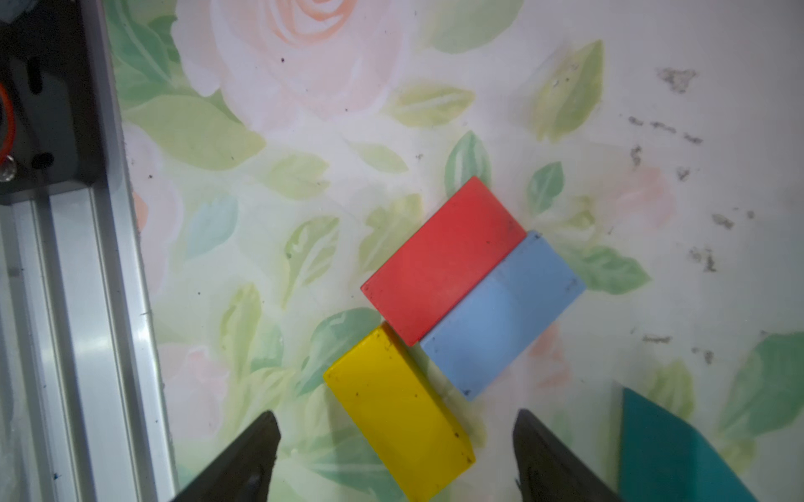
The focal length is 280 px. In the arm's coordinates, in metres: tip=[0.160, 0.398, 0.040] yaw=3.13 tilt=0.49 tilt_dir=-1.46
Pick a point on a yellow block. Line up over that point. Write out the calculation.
Yellow block: pixel (417, 438)
Going straight down, the gripper lands at: (398, 403)
Gap right in the image ≈ 0.007 m
Gap up in the image ≈ -0.013 m
Image right, in the arm's axes = (cos(yaw), sin(yaw)) = (cos(3.13), sin(3.13)) = (-1.000, 0.012)
Image up, in the arm's axes = (-sin(yaw), cos(yaw)) = (-0.012, -1.000)
Move = gap right × image right + gap up × image up = 0.007 × (-1.000, 0.012) + (-0.013) × (-0.012, -1.000) = (-0.007, 0.013) m
Goal = tip + move = (0.160, 0.398) + (-0.007, 0.013) = (0.153, 0.411) m
Length of the move = √((-0.007)² + 0.013²) = 0.015 m
Lined up already (within 0.02 m)? 0.015 < 0.02, so yes
